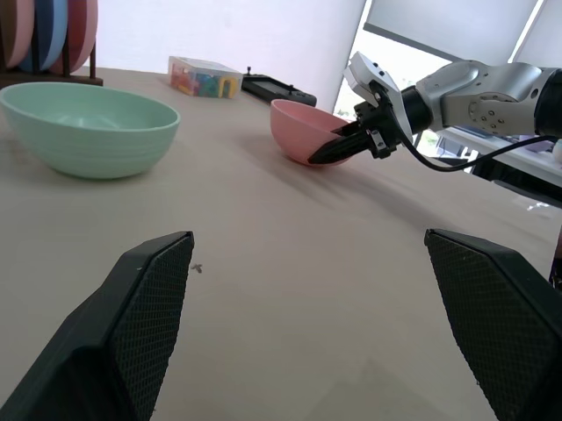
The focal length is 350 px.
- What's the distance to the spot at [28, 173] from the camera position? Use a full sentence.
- Relative to the camera, the spot at [28, 173] sits at a depth of 0.28 m.
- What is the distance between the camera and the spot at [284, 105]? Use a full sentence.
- The spot at [284, 105] is at a depth of 0.48 m.
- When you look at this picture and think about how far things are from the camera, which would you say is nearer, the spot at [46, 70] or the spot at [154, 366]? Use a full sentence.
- Looking at the spot at [46, 70] and the spot at [154, 366], what sits nearer the lens is the spot at [154, 366].
